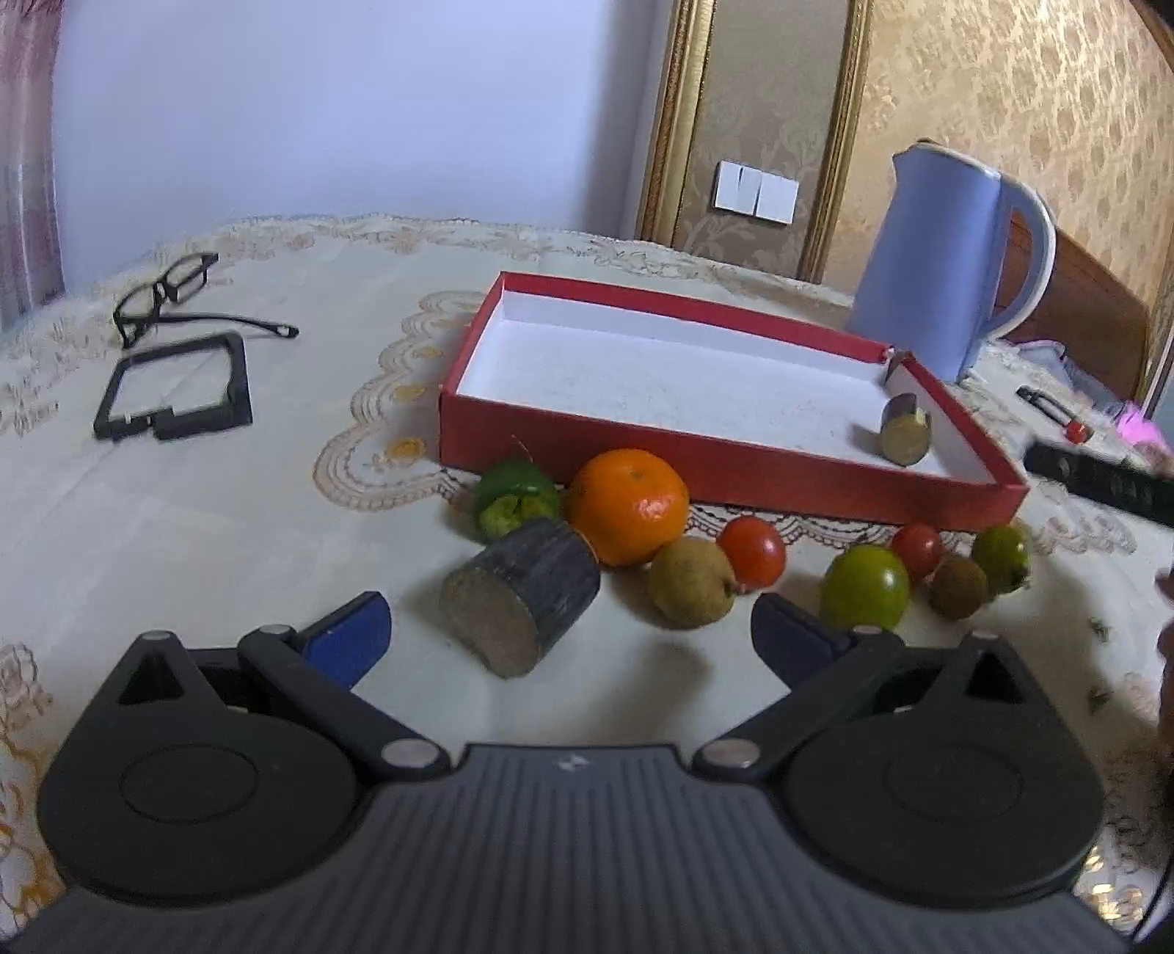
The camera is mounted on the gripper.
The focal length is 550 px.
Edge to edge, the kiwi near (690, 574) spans 2.8 centimetres.
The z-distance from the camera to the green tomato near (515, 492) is 18.1 centimetres.
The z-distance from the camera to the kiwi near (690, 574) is 16.4 centimetres.
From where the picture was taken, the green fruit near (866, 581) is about 16.3 centimetres away.
